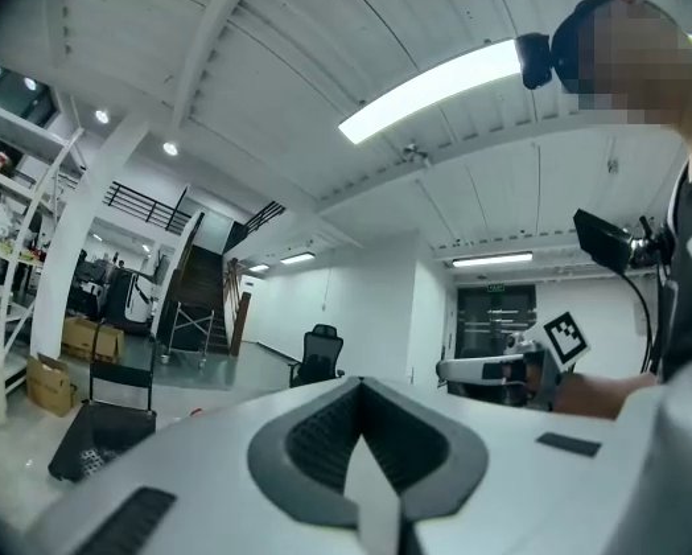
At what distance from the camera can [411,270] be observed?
2.88 metres

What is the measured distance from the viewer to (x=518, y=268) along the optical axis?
330.8 cm

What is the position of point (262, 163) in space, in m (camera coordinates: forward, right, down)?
(2.174, -1.038, -1.391)

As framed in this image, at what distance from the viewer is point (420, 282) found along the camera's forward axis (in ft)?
9.63

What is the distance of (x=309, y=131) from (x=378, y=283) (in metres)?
2.32

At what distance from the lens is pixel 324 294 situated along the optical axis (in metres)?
4.08

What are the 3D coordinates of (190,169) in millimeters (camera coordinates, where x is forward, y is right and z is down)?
(5508, -5397, -3692)

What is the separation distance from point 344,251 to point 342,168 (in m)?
2.08

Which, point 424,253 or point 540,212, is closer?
point 540,212

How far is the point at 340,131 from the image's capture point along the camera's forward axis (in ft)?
5.35

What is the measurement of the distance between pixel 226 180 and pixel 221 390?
273.18 inches

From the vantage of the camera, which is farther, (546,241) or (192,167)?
(192,167)

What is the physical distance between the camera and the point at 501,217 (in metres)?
2.18

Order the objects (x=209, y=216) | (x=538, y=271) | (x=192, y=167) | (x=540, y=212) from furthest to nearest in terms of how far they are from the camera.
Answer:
1. (x=209, y=216)
2. (x=192, y=167)
3. (x=538, y=271)
4. (x=540, y=212)

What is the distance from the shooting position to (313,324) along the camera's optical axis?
400.0cm

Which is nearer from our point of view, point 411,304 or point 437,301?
point 411,304

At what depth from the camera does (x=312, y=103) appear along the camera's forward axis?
1.39m

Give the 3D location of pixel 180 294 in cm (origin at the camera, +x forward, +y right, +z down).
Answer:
(410.9, -401.8, 38.5)

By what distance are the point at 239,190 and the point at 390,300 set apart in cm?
677.1

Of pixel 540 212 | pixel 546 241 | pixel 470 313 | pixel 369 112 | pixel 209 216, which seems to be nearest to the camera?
pixel 369 112

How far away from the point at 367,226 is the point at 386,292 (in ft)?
3.68

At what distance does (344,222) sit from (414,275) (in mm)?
1363

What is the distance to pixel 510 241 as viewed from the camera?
258.1 cm
